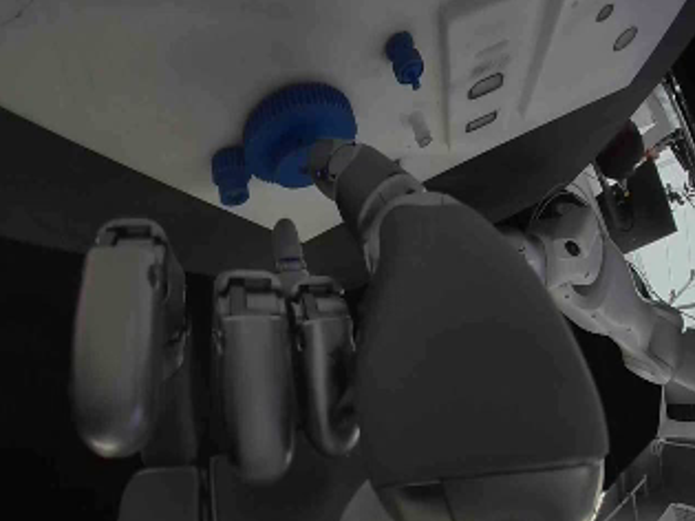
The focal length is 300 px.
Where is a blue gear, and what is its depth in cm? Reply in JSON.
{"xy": [279, 135], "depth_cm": 13.2}
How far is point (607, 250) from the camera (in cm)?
33.6
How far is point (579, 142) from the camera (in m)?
0.346
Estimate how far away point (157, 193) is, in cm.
15.1
